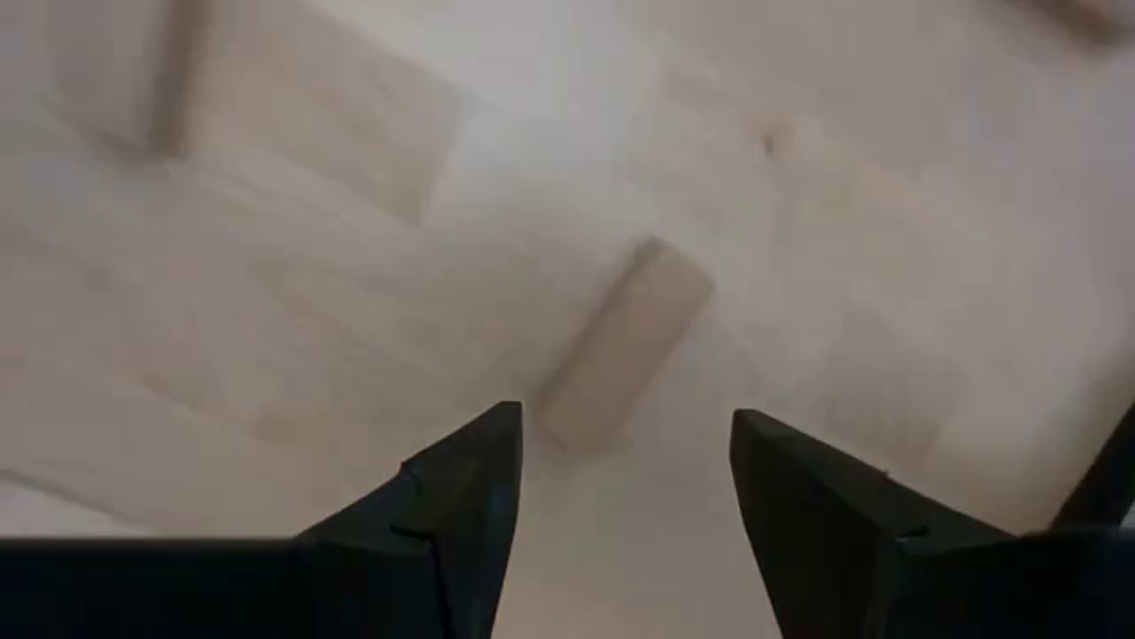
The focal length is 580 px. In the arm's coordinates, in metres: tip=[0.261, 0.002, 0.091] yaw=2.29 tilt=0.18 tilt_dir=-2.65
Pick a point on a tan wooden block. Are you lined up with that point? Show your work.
Tan wooden block: pixel (657, 300)
Spot straight below the gripper: (587, 322)
Offset right in the image ≈ 0.025 m
Offset up in the image ≈ 0.009 m
Image right, in the arm's axes = (cos(yaw), sin(yaw)) = (cos(2.29), sin(2.29)) = (-0.659, 0.752)
Image up, in the arm's axes = (-sin(yaw), cos(yaw)) = (-0.752, -0.659)
Move = offset right × image right + offset up × image up = 0.025 × (-0.659, 0.752) + 0.009 × (-0.752, -0.659) = (-0.023, 0.013) m
Target = tip + move = (0.261, 0.002) + (-0.023, 0.013) = (0.238, 0.015) m
Distance to move = √((-0.023)² + 0.013²) = 0.026 m
Lined up (within 0.02 m)? 0.026 ≥ 0.02, so no
